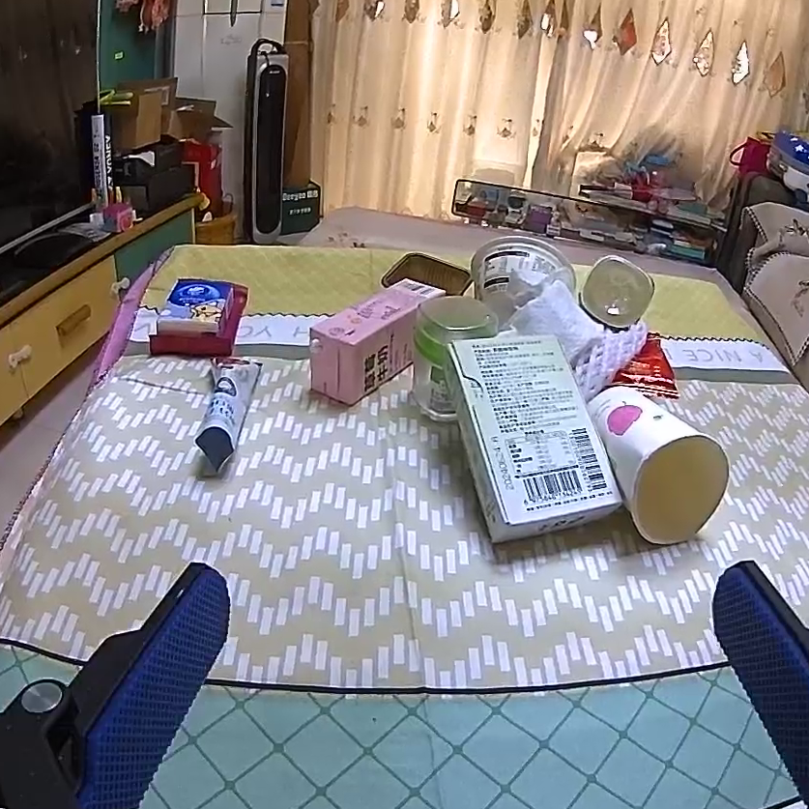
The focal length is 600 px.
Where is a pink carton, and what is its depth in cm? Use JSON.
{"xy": [362, 345], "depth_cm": 39.3}
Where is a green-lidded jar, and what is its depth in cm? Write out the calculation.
Position in the image: (444, 319)
Endpoints: (416, 403), (469, 297)
Size in pixels = sqrt((469 - 416)^2 + (403 - 297)^2) = 119 px
True size: about 8.2 cm
Distance from the camera = focal length * true size / size in pixels = 600 * 8.2 / 119 = 41.3 cm
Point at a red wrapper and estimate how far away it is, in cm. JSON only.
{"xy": [652, 376], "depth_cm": 39.8}
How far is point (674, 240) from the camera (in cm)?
256.2
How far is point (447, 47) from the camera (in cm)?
253.0
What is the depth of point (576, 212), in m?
2.647
